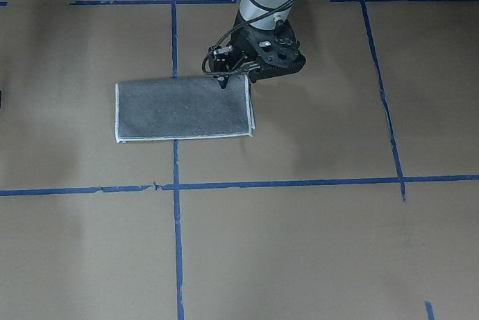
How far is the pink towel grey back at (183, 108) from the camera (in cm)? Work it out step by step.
True size ~ 25.0 cm
Opposite edges: (115, 112), (251, 105)
Apparent size = sqrt((251 - 115)**2 + (112 - 105)**2) = 136 px
Focal length ~ 480 px
Distance from the camera = focal length * true size / apparent size = 480 * 25.0 / 136 = 88.2 cm
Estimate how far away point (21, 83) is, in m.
0.90
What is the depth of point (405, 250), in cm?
80.8
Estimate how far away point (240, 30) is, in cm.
74.3
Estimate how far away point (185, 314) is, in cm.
75.2
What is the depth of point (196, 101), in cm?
89.4
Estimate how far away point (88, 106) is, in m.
0.89
